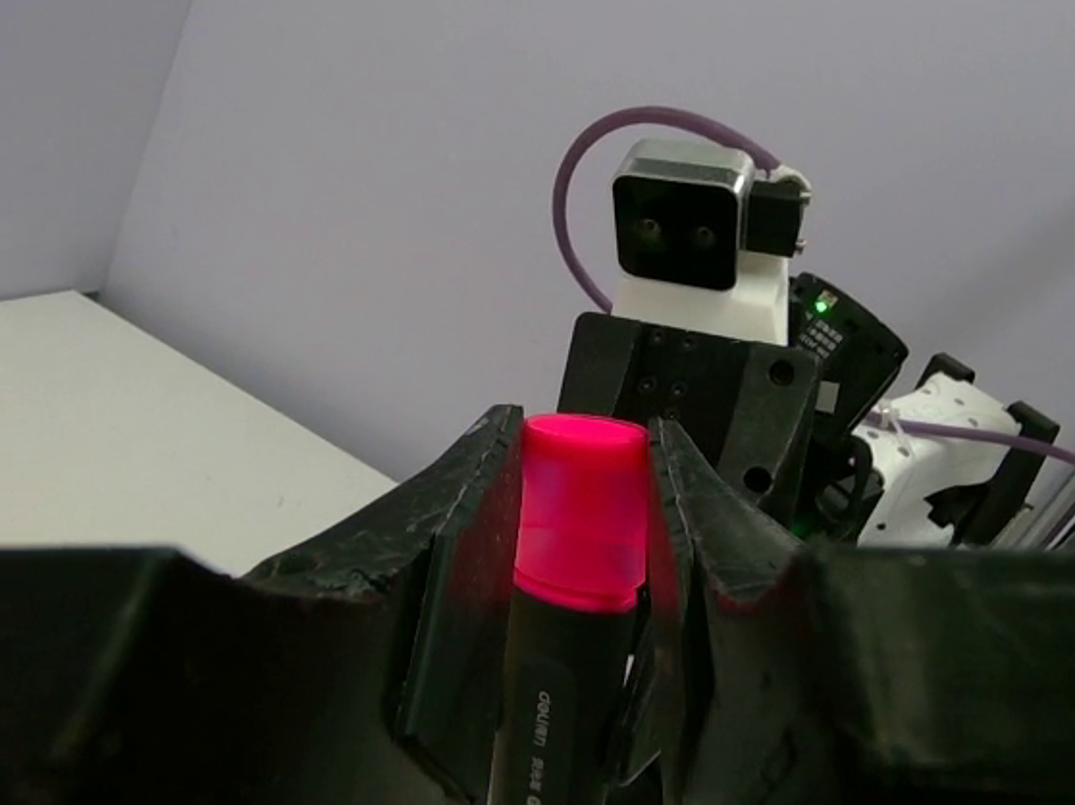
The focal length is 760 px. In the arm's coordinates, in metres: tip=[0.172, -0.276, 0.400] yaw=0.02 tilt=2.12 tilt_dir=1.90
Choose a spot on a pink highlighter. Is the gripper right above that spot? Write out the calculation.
Pink highlighter: at (586, 467)
Going straight down, the gripper lands at: (583, 434)
Error right in the image ≈ 0.002 m
Error up in the image ≈ -0.012 m
Image right, in the arm's axes = (cos(yaw), sin(yaw)) = (cos(0.02), sin(0.02)) = (1.000, 0.020)
Image up, in the arm's axes = (-sin(yaw), cos(yaw)) = (-0.020, 1.000)
Move = error right · image right + error up · image up = 0.002 · (1.000, 0.020) + (-0.012) · (-0.020, 1.000) = (0.002, -0.012) m
Goal = tip + move = (0.172, -0.276) + (0.002, -0.012) = (0.174, -0.288) m
Length of the move = √(0.002² + (-0.012)²) = 0.012 m
Lined up (within 0.02 m)? 0.012 < 0.02, so yes
